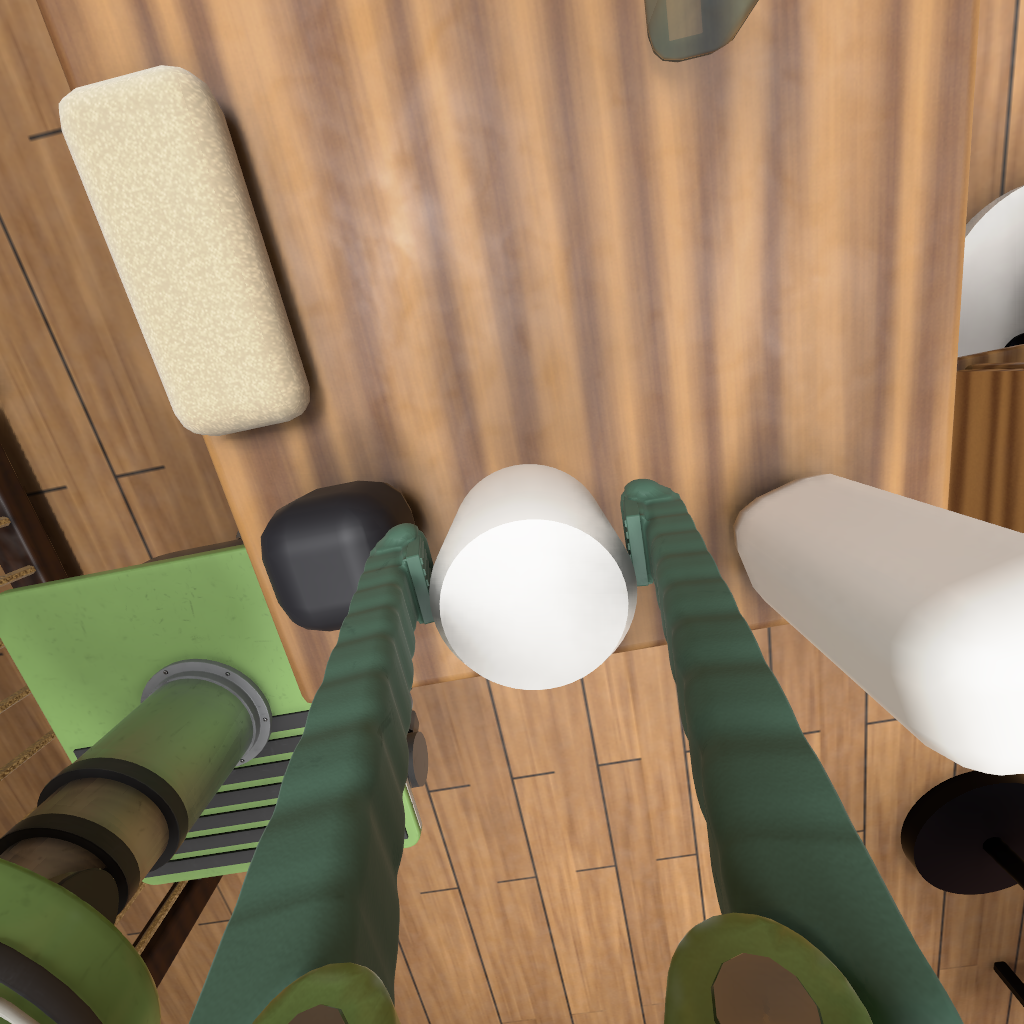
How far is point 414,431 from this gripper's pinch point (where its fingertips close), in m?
0.152

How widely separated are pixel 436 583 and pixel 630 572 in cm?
7.9

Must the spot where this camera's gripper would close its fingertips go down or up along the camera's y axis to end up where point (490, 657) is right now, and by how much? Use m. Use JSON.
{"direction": "down", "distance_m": 0.045}

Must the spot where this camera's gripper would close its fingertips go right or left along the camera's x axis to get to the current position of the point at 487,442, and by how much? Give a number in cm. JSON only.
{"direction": "left", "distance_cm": 2.5}

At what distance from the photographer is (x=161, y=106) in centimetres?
25.3

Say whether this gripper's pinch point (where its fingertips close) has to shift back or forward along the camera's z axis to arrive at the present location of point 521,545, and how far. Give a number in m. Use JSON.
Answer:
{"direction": "back", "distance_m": 0.053}

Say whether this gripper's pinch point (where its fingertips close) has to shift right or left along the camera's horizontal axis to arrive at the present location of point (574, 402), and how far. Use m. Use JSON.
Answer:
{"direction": "right", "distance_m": 0.038}

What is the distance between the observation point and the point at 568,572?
0.601ft

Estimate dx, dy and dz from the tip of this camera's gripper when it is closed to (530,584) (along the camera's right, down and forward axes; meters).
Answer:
(0.000, 0.014, -0.048)

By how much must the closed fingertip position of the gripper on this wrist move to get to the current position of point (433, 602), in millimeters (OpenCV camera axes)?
(-40, 23, -39)

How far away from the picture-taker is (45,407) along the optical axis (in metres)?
1.104

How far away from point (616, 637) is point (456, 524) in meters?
0.082

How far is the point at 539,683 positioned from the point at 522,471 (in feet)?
0.335

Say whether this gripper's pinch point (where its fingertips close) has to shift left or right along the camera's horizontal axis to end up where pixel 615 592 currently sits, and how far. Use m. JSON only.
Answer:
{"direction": "right", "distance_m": 0.034}

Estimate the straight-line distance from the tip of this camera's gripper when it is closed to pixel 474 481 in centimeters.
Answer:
12.9

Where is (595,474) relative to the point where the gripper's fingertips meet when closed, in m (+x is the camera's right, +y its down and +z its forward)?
(0.055, -0.043, 0.116)

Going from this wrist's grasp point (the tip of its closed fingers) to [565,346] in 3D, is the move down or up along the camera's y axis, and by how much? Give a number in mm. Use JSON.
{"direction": "up", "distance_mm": 130}

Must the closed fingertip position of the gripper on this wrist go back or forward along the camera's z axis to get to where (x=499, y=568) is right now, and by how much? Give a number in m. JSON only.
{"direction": "back", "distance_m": 0.050}

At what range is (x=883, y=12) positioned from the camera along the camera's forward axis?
271mm

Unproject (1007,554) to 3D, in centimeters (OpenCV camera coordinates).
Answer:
(19.8, 1.7, 18.6)
